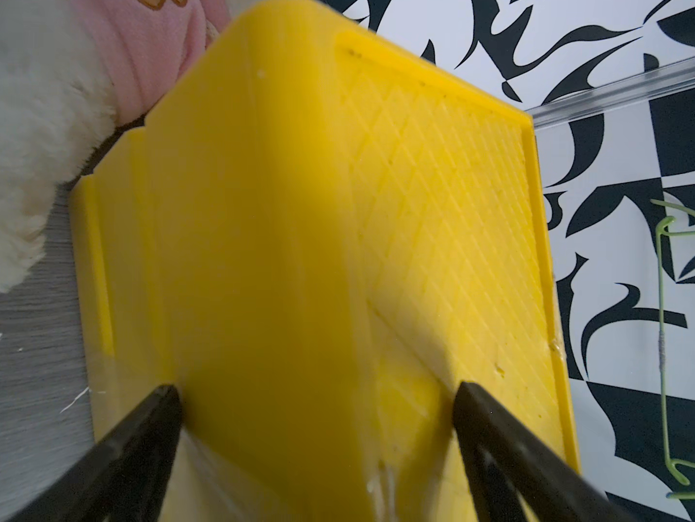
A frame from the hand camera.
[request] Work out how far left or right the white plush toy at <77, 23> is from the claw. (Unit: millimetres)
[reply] left by 116 mm
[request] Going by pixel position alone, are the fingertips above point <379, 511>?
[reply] yes
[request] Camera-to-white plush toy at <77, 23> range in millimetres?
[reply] 161 mm
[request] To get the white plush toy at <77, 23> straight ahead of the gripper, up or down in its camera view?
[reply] up
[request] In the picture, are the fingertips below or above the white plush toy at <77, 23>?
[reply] below
